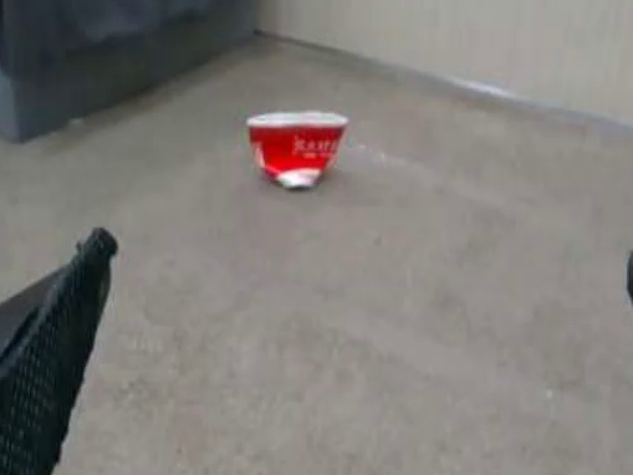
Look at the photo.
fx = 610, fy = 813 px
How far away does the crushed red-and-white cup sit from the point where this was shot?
Roughly 966 millimeters.

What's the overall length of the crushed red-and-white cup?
134 millimeters.

